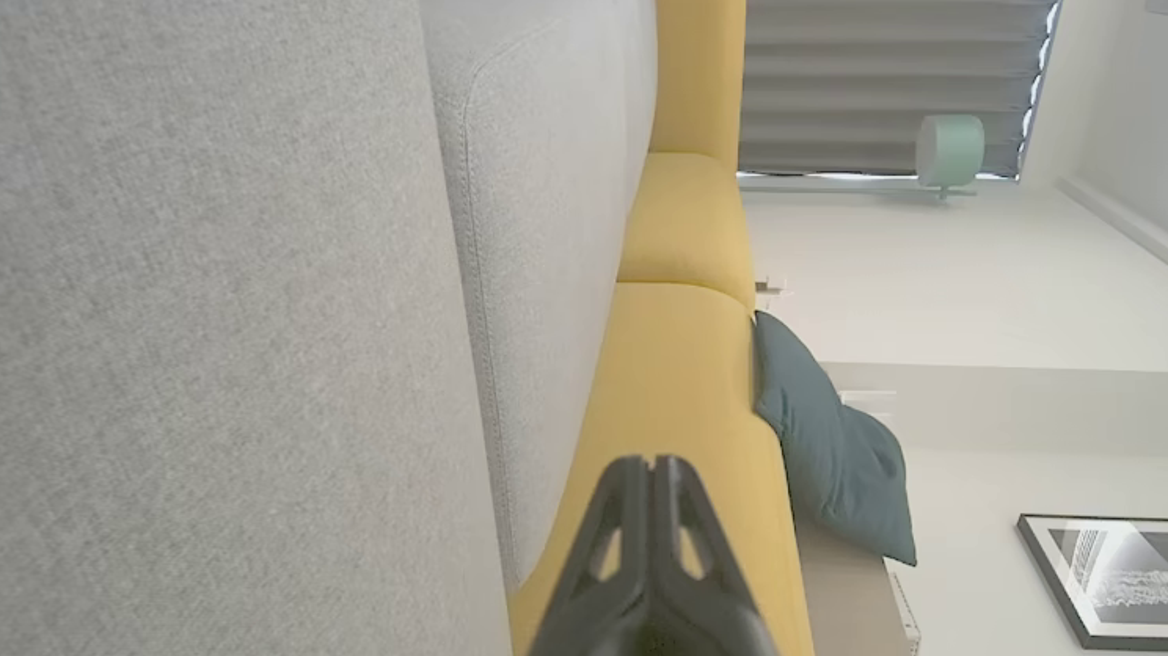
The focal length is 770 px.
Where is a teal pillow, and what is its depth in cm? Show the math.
Pixel: (834, 443)
Edges: (790, 330), (876, 556)
Size in the image = sqrt((876 - 790)^2 + (556 - 330)^2) = 242 px
True size ≈ 46.7 cm
Depth = focal length * true size / size in the image = 770 * 46.7 / 242 = 148.6 cm
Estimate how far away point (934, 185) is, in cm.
320.2
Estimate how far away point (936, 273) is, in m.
2.644
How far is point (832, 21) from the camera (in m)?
3.358
